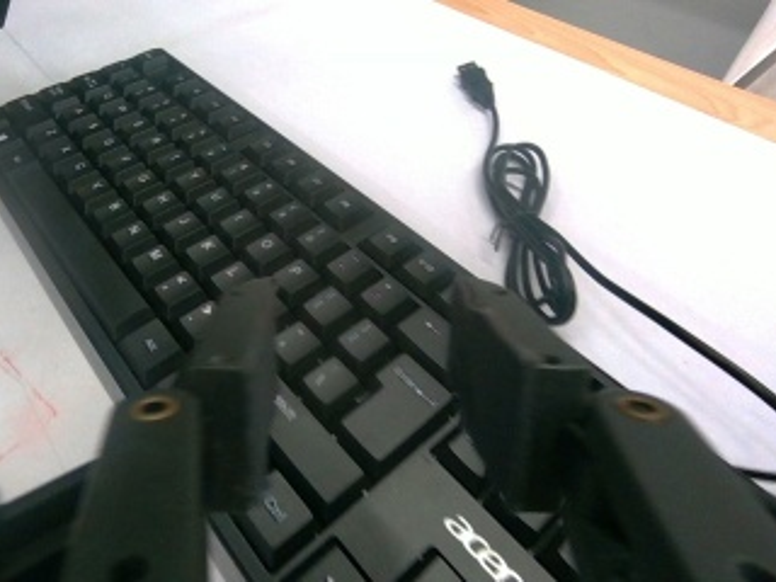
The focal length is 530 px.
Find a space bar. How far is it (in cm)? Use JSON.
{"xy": [105, 287], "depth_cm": 20.1}
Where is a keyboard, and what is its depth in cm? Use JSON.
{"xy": [168, 202], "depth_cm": 22.9}
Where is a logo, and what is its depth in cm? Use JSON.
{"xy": [476, 546], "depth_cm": 14.2}
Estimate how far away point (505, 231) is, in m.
0.245
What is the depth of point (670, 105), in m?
0.325
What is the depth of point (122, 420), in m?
0.068
